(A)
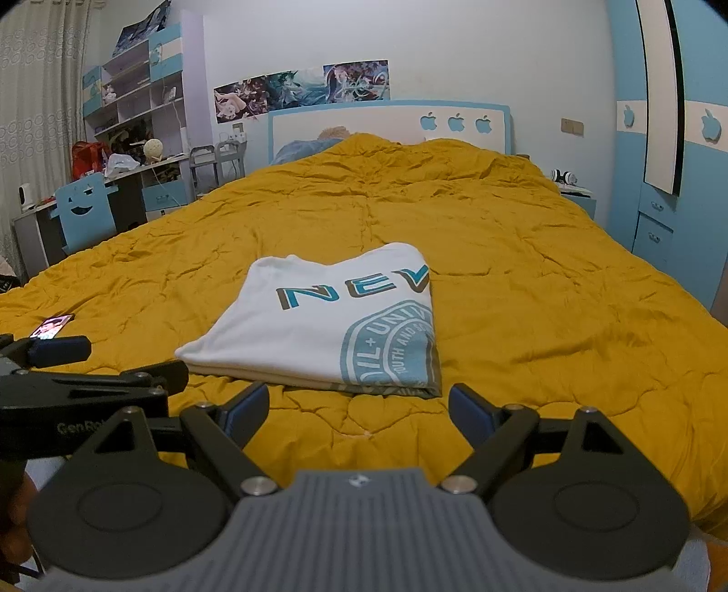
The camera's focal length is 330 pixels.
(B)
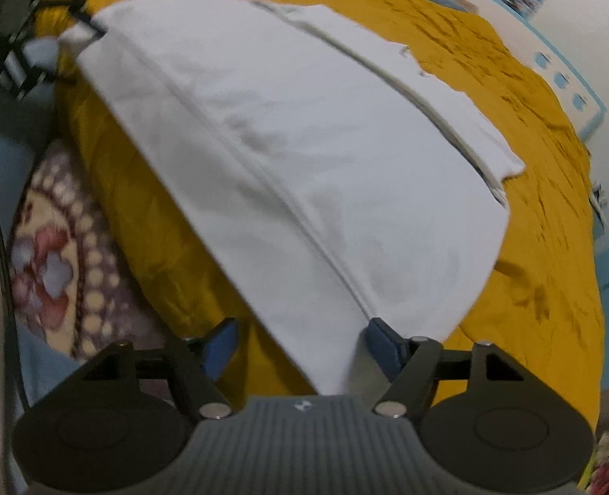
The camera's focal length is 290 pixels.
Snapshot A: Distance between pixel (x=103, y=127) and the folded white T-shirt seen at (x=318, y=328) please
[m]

3.258 m or so.

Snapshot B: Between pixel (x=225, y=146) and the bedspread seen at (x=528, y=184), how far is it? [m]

Estimated: 0.536 m.

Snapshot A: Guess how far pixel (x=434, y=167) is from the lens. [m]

Estimated at 1.452 m.

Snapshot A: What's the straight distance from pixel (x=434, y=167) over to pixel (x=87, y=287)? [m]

Around 1.424 m.

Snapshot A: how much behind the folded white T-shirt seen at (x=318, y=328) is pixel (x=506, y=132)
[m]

Roughly 1.413 m.

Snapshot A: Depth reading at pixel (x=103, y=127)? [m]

2.076 m.

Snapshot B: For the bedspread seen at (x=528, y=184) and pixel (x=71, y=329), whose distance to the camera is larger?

My answer is the bedspread seen at (x=528, y=184).

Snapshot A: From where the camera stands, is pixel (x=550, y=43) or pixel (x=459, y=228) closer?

It looks like pixel (x=459, y=228) is nearer.

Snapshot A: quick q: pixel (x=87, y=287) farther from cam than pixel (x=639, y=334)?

Yes

